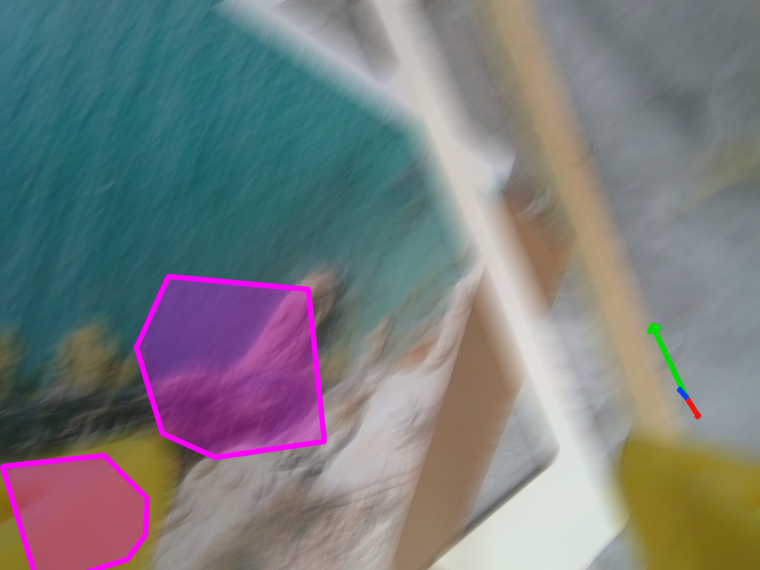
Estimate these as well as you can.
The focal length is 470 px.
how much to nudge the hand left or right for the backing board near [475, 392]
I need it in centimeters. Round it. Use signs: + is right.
4
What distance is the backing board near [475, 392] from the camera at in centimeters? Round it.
20
